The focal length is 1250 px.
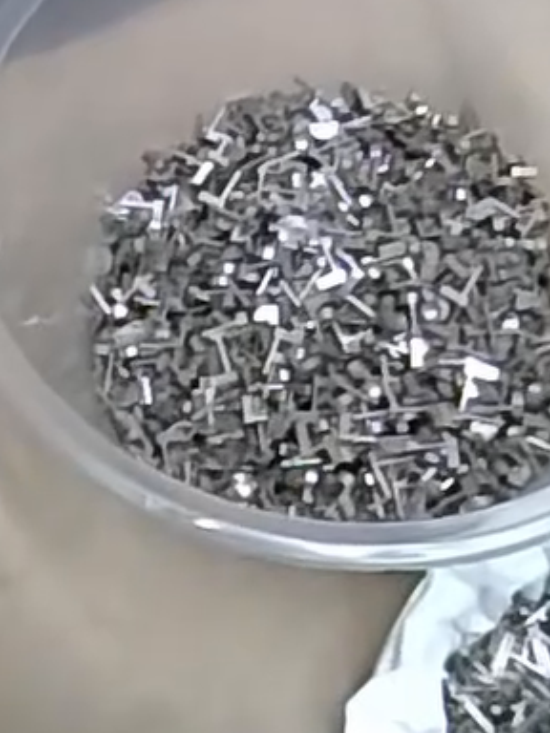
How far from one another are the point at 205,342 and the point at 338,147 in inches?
2.02

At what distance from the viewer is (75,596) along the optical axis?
24.3cm

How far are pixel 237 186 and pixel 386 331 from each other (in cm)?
4.6

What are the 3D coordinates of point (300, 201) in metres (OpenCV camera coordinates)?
(0.005, -0.034, 0.256)

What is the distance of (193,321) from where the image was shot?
10.13 inches

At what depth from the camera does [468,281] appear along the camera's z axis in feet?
0.821

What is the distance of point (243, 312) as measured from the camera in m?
0.252

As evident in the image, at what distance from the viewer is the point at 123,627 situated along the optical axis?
9.49 inches

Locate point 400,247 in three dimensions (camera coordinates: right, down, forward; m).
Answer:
(0.025, -0.024, 0.250)

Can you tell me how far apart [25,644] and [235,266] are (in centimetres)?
8.4

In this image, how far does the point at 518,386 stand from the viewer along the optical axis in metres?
0.244

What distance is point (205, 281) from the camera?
0.258 m

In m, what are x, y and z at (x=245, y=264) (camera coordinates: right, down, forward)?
(-0.006, -0.021, 0.254)

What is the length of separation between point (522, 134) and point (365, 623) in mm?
108

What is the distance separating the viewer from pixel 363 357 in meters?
0.245

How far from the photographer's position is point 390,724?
215 millimetres

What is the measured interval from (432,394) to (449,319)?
15mm
